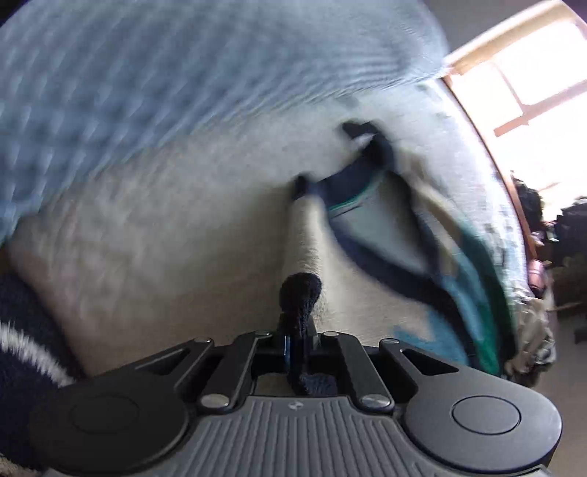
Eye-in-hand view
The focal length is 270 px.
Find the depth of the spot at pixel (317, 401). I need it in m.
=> 0.061 m
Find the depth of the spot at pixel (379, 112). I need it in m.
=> 0.343 m
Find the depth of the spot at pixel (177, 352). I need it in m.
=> 0.084 m
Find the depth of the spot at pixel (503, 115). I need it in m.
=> 1.697 m
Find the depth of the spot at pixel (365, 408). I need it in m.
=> 0.059 m
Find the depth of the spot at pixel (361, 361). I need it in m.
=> 0.081 m
